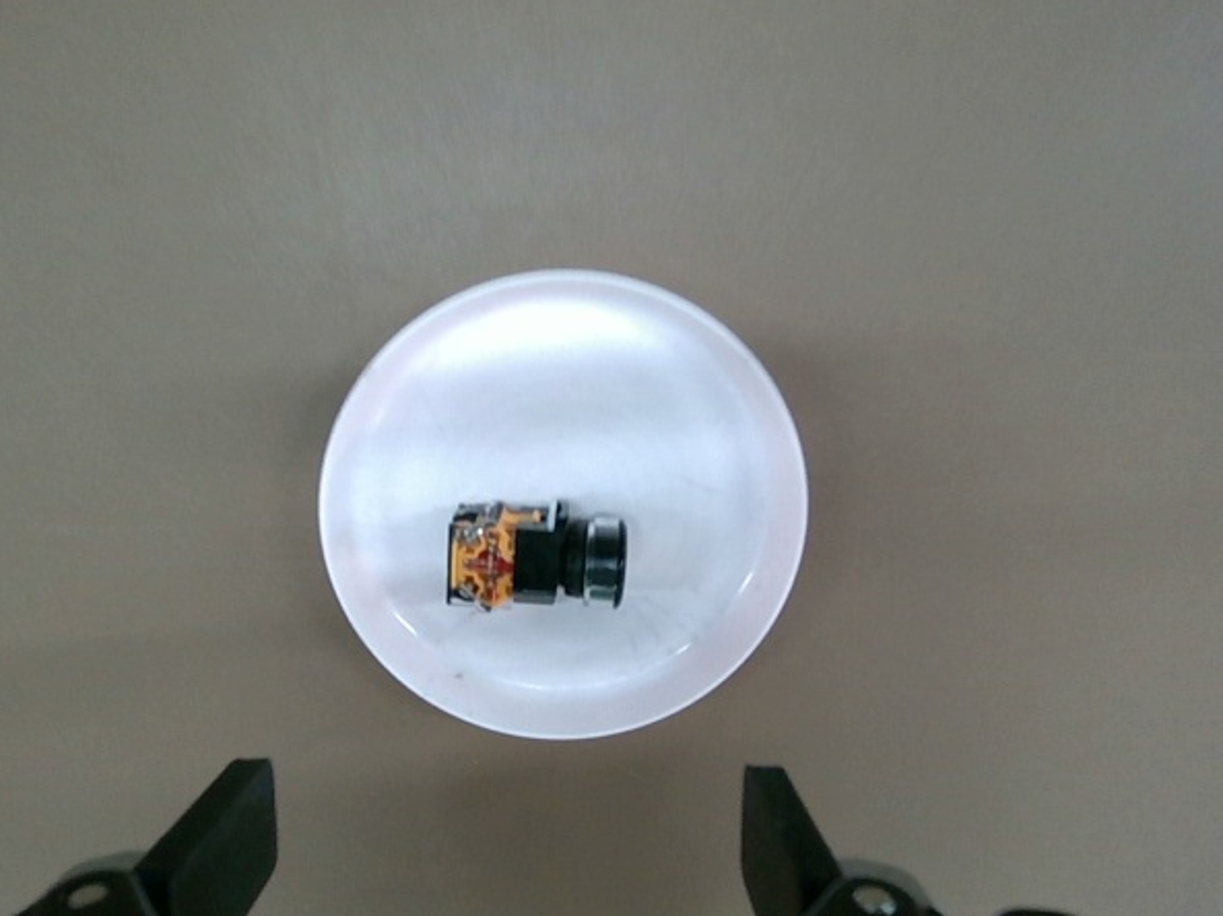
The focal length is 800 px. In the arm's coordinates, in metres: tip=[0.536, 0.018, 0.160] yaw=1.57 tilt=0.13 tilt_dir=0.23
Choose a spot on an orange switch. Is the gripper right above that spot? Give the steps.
Orange switch: at (535, 555)
Spot straight below the gripper: (523, 569)
Gap right in the image ≈ 0.005 m
Gap up in the image ≈ 0.005 m
Image right, in the arm's axes = (cos(yaw), sin(yaw)) = (cos(1.57), sin(1.57)) = (0.001, 1.000)
Image up, in the arm's axes = (-sin(yaw), cos(yaw)) = (-1.000, 0.001)
Move = gap right × image right + gap up × image up = 0.005 × (0.001, 1.000) + 0.005 × (-1.000, 0.001) = (-0.005, 0.005) m
Goal = tip + move = (0.536, 0.018) + (-0.005, 0.005) = (0.531, 0.023) m
Length of the move = √((-0.005)² + 0.005²) = 0.007 m
Lined up (within 0.02 m)? 0.007 < 0.02, so yes
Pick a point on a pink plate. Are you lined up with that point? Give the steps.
Pink plate: at (566, 390)
Spot straight below the gripper: (523, 569)
Gap right in the image ≈ 0.018 m
Gap up in the image ≈ 0.062 m
Image right, in the arm's axes = (cos(yaw), sin(yaw)) = (cos(1.57), sin(1.57)) = (0.001, 1.000)
Image up, in the arm's axes = (-sin(yaw), cos(yaw)) = (-1.000, 0.001)
Move = gap right × image right + gap up × image up = 0.018 × (0.001, 1.000) + 0.062 × (-1.000, 0.001) = (-0.062, 0.018) m
Goal = tip + move = (0.536, 0.018) + (-0.062, 0.018) = (0.474, 0.036) m
Length of the move = √((-0.062)² + 0.018²) = 0.065 m
Lined up (within 0.02 m)? 0.065 ≥ 0.02, so no
